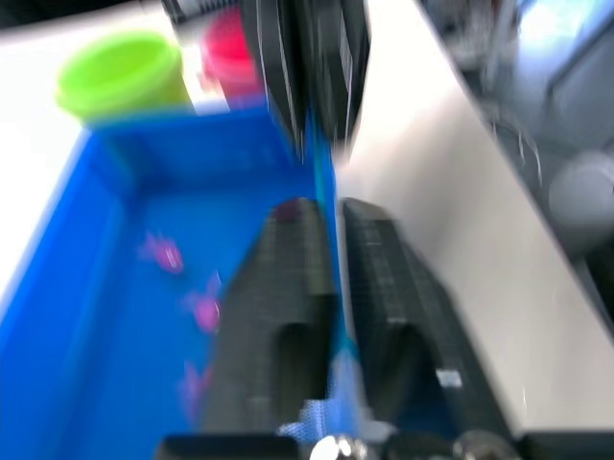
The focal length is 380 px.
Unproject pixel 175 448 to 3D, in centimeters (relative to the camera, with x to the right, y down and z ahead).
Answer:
(-1.7, 2.9, 4.9)

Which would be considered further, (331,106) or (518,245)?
(518,245)

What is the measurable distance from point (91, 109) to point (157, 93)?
5.4cm

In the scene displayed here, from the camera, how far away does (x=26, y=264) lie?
21.9 cm

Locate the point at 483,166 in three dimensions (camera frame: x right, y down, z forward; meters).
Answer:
(0.154, -0.054, 0.325)

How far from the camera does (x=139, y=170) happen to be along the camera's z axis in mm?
309

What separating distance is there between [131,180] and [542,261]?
1.057 ft

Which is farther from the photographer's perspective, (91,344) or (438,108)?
(438,108)

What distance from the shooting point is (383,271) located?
0.212ft

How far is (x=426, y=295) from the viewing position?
0.063 metres

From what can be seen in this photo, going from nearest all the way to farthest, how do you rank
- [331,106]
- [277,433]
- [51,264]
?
[277,433]
[331,106]
[51,264]

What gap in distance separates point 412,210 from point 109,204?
24.0 cm

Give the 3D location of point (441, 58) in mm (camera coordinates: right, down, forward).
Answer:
(160, -199, 439)

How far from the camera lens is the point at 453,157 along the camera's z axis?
0.337 metres

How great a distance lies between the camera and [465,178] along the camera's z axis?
320 mm

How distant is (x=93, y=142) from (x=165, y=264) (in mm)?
106

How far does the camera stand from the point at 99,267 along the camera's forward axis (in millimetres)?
272

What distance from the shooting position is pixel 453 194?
1.023 ft

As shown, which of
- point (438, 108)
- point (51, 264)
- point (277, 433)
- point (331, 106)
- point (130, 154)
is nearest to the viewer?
point (277, 433)

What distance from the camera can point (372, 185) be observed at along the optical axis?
32.8 cm

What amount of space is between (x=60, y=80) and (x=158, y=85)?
0.088 meters

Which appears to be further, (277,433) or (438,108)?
(438,108)

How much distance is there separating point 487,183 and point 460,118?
89mm
